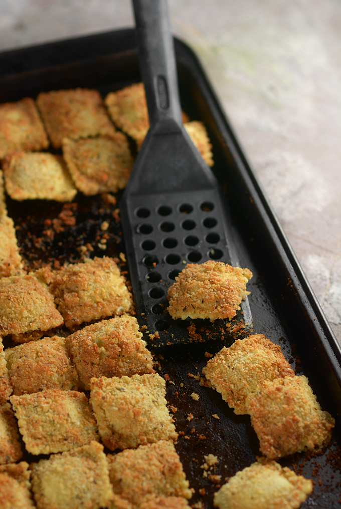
The square ravioli at (89, 290) — real length? about 5.8 centimeters
Tell me the distance from the viewpoint to the square ravioli at (89, 290). about 41.7 centimeters
